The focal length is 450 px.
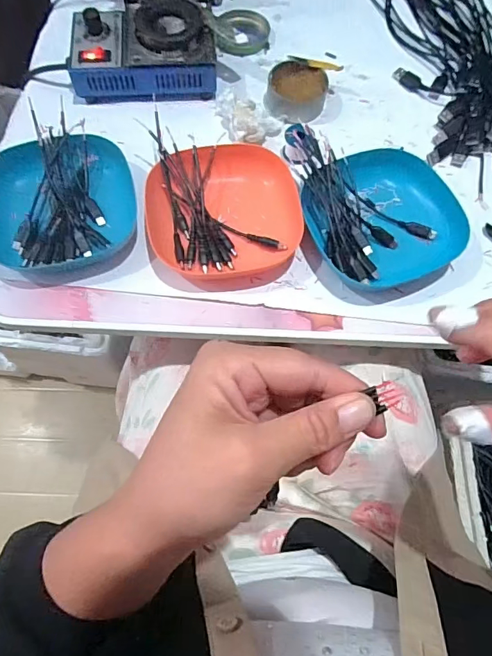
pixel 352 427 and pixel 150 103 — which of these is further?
pixel 150 103

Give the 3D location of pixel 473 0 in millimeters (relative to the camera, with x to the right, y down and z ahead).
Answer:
(282, -405, 558)

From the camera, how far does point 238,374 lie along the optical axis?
0.620ft

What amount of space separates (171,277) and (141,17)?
0.281 metres

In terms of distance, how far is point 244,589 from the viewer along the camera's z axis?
29.3 centimetres

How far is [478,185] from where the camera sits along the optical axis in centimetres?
45.9

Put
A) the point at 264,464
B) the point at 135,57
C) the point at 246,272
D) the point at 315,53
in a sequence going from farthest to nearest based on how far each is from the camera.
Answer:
the point at 315,53 > the point at 135,57 > the point at 246,272 > the point at 264,464

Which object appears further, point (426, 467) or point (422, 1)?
point (422, 1)

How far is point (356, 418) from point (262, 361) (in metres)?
0.048

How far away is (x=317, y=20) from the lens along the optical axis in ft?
1.805

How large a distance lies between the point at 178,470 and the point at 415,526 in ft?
0.826

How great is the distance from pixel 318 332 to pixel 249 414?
0.721 feet

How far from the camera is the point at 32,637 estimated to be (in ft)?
0.899

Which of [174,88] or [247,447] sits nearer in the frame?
[247,447]

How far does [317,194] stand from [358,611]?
331 millimetres

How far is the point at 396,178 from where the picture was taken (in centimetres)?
44.0

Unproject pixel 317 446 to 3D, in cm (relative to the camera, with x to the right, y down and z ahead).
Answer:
(2.9, 4.9, 18.4)

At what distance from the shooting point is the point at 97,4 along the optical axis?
55.4 centimetres

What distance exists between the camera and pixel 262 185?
434mm

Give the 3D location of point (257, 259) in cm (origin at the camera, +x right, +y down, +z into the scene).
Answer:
(1.1, -6.3, 41.5)

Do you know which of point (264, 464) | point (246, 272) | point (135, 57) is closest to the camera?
point (264, 464)

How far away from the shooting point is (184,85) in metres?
0.483

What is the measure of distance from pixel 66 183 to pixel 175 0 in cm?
23.3
